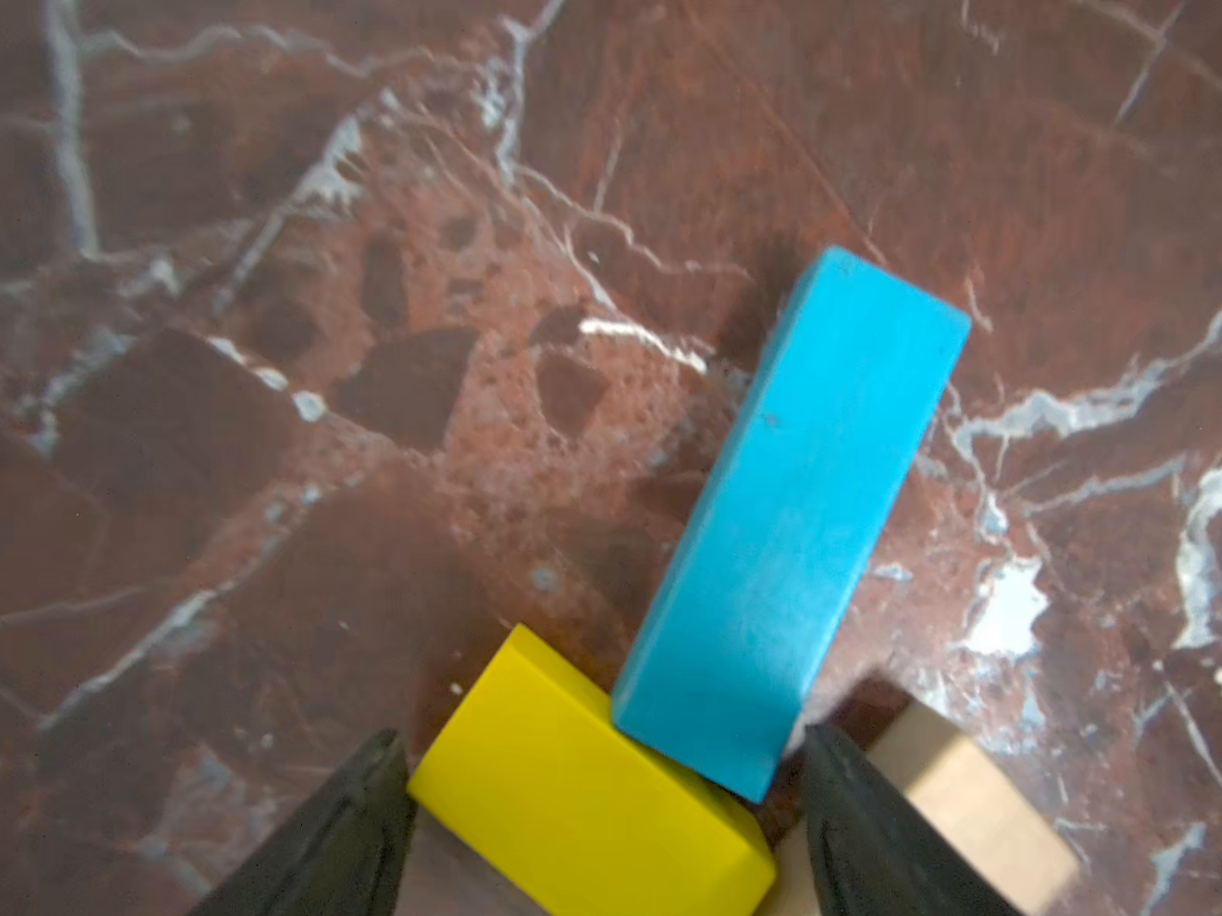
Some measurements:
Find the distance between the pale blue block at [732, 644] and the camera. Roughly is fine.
Around 92mm.
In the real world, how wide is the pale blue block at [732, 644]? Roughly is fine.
Around 31mm.
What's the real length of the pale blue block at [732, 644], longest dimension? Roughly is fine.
Around 90mm.
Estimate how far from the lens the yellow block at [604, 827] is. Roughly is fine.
Around 90mm.
